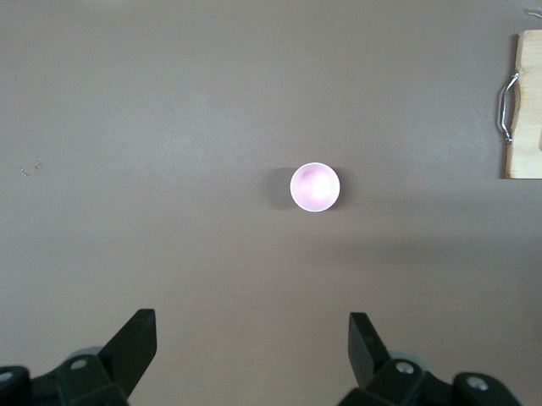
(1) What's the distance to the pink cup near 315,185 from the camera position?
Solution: Approximately 57.4 cm.
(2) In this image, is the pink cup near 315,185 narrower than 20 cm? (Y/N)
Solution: Y
